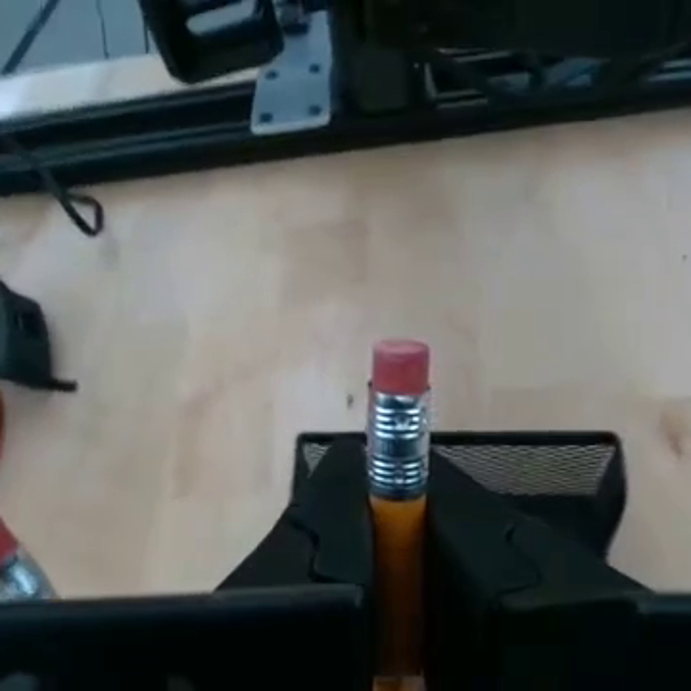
The orange pencil at pixel (398, 471) lies roughly 30 mm from the fingertips.
To be aimed dead at the pink eraser at pixel (400, 365), I should move in my camera view up.
